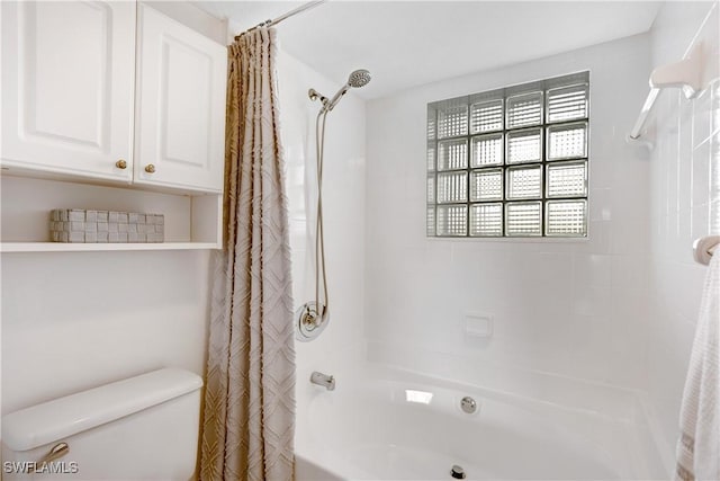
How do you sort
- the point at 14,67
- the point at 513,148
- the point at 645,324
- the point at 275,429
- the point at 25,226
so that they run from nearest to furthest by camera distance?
1. the point at 14,67
2. the point at 25,226
3. the point at 275,429
4. the point at 645,324
5. the point at 513,148

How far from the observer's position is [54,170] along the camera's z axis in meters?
0.94

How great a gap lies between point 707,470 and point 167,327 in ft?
4.92

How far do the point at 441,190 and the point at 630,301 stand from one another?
1.08 metres

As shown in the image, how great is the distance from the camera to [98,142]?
102cm

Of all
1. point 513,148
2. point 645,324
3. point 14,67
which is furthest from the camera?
point 513,148

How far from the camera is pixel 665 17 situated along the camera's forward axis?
1352 millimetres

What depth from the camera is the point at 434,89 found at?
7.04 ft

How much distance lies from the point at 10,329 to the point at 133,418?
1.37 ft

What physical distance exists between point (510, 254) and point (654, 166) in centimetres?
71

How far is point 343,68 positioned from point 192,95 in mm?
962

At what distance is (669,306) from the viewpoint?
128 centimetres

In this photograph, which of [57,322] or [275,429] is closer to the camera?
[57,322]

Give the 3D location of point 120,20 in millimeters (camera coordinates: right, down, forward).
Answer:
(-697, -640, 1051)

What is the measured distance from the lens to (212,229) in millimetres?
1371

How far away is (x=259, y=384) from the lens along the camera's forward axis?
4.44ft

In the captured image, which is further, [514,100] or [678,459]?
[514,100]

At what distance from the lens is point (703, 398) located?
1.86ft

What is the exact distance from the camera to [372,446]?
1.95 meters

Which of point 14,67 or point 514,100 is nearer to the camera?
point 14,67

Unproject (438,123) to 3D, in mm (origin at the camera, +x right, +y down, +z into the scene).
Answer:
(477, -713, 2195)

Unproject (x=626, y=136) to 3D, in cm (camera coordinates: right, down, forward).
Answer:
(122, -48, 166)

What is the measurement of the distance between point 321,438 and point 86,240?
130cm
